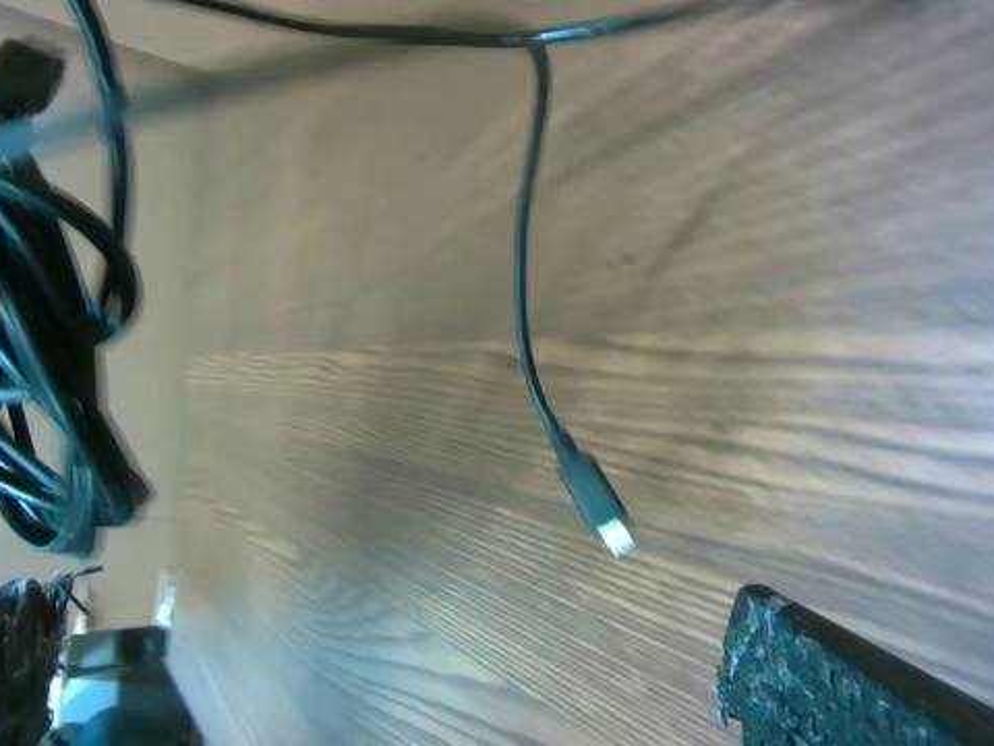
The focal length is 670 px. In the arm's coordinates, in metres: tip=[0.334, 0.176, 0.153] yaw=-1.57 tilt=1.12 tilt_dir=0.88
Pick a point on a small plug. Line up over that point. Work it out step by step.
Small plug: at (589, 488)
Where the gripper would land: (913, 559)
Gap right in the picture ≈ -0.114 m
Gap up in the picture ≈ 0.020 m
Picture right, in the arm's axes = (cos(yaw), sin(yaw)) = (cos(-1.57), sin(-1.57)) = (0.001, -1.000)
Picture up, in the arm's axes = (-sin(yaw), cos(yaw)) = (1.000, 0.001)
Move = gap right * picture right + gap up * picture up = -0.114 * (0.001, -1.000) + 0.020 * (1.000, 0.001) = (0.020, 0.114) m
Goal = tip + move = (0.334, 0.176) + (0.020, 0.114) = (0.354, 0.290) m
Distance to move = sqrt(0.020^2 + 0.114^2) = 0.116 m
Lined up already (within 0.02 m)? 0.116 >= 0.02, so no
